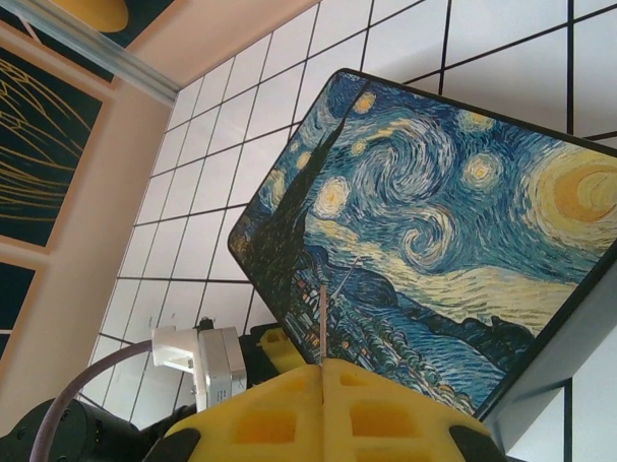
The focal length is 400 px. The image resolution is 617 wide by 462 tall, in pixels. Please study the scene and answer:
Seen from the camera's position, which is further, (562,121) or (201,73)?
(201,73)

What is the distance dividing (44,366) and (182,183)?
40.6 centimetres

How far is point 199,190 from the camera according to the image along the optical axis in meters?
0.615

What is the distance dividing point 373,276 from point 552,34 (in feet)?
0.778

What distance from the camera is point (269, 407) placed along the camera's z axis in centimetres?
7.0

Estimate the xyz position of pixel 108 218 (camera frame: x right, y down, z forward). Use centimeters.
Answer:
(-39.3, -2.4, 78.7)

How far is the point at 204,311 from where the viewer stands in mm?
494

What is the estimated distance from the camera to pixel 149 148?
85.2cm

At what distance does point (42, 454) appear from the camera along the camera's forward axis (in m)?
0.222

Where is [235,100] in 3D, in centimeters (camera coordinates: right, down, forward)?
(-11.6, -20.7, 63.8)

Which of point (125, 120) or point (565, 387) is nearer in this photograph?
point (565, 387)

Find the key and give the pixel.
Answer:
(324, 324)

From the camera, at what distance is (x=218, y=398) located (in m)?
0.233

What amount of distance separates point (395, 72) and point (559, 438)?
13.16 inches

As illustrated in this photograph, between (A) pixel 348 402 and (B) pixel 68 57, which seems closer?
(A) pixel 348 402

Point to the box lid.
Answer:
(445, 212)

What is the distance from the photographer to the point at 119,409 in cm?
55.8

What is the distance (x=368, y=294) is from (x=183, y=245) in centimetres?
42.4

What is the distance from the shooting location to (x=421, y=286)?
206 millimetres
